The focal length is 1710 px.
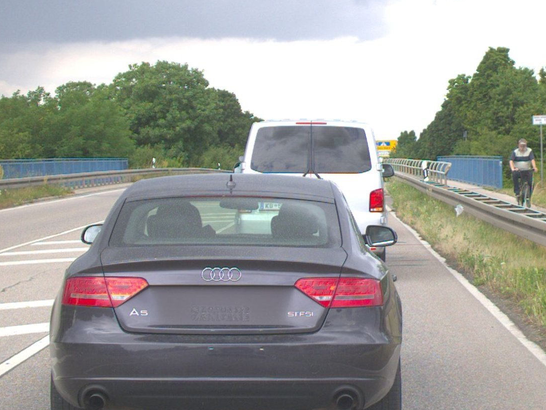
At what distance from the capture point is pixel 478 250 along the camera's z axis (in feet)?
81.8

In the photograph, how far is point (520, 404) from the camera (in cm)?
1052

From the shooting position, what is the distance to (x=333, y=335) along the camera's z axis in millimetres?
8072

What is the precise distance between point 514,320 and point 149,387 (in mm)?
8368

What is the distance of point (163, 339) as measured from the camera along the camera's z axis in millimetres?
8126

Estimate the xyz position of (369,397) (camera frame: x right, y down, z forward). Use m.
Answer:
(0.46, 0.91, 8.12)

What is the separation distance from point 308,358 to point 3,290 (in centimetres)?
1149

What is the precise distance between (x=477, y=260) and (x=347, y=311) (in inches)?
602

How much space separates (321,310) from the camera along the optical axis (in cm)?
807

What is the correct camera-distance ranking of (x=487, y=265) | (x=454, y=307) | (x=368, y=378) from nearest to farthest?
(x=368, y=378)
(x=454, y=307)
(x=487, y=265)

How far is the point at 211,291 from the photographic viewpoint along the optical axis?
8.10 metres

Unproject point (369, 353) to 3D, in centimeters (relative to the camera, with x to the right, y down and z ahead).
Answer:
(46, 70, 810)

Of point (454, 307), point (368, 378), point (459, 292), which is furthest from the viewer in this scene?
point (459, 292)

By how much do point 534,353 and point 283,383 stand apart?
5670 mm

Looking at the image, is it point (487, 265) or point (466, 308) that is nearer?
point (466, 308)

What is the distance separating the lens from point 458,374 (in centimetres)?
1195

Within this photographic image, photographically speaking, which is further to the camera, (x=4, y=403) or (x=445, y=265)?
(x=445, y=265)

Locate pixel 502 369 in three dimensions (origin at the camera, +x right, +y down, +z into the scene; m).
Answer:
(1.65, 1.17, 12.23)

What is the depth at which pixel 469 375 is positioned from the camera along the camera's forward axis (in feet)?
39.3

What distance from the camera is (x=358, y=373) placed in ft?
26.5

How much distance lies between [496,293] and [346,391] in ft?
36.8

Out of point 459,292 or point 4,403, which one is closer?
point 4,403

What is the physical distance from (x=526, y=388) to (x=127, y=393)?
3909mm
